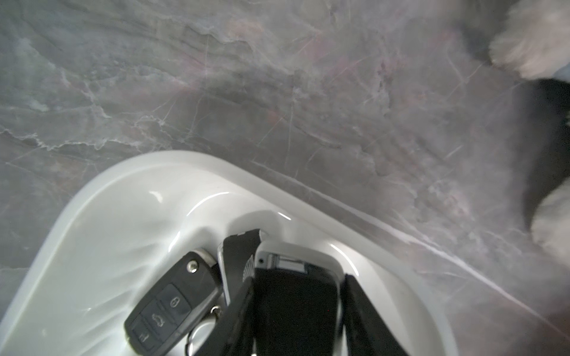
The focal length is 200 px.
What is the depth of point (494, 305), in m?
0.137
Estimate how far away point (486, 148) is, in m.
0.141
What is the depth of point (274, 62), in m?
0.144
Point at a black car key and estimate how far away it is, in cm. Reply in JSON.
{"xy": [171, 309], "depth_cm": 12.7}
